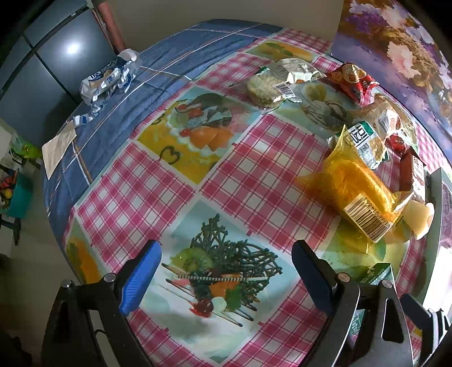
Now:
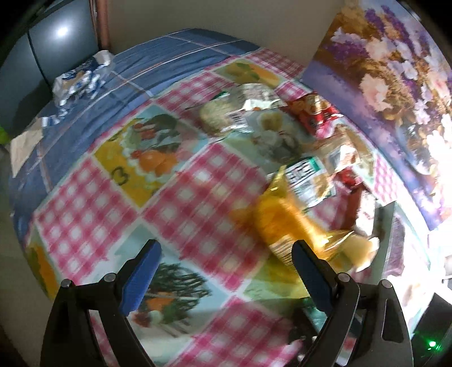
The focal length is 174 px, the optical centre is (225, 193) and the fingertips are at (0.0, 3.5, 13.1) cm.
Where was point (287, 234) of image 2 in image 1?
[360, 193]
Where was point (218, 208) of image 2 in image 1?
[282, 177]
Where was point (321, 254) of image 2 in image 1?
[389, 217]
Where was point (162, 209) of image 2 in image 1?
[221, 182]
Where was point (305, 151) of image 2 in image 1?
[354, 117]
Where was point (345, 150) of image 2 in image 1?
[390, 115]
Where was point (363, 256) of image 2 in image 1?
[422, 222]
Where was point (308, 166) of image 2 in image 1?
[362, 129]
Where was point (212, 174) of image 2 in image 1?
[270, 144]
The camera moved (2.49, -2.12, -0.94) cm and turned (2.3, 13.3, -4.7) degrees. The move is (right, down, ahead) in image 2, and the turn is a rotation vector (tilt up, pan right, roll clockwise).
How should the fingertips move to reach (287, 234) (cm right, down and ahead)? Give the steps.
Same point in image 1: (360, 193)
Lens distortion: large, but it mostly cancels out here
Corrected for the turn = (360, 193) rotated by (-2.3, -13.3, 4.7) degrees = (304, 208)
Disparity in y = 208 - 234 = -26 px
Pixels from centre = 208 - 193 = 15 px
Depth = (focal length * move down - pixels from centre * move ahead) / disparity = (174 * (-2.12) - 15 * (-0.94)) / (-26) = (-368.88 - (-14.1)) / (-26) = -354.78 / (-26) = 13.6 cm
Right of the camera ≈ 5.3 cm
Down from the camera ≈ 3.5 cm
Offset = (right, down, depth) - fingertips = (5.3, 3.5, 13.6) - (0.0, 3.5, 13.1) = (5.3, 0.0, 0.5) cm
Between the fingers? no
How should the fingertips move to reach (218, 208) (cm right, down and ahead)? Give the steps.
Same point in image 1: (282, 177)
Lens distortion: too large to triangulate
Depth by eye ≈ 17.7 cm
Right of the camera = (x - centre x) * depth / focal length = (218 - 225) * 17.7 / 174 = -0.7 cm
Down from the camera = (y - centre y) * depth / focal length = (208 - 193) * 17.7 / 174 = 1.5 cm
Offset = (right, down, depth) - fingertips = (-0.7, 1.5, 17.7) - (0.0, 3.5, 13.1) = (-0.7, -2.0, 4.6) cm
Between the fingers? no
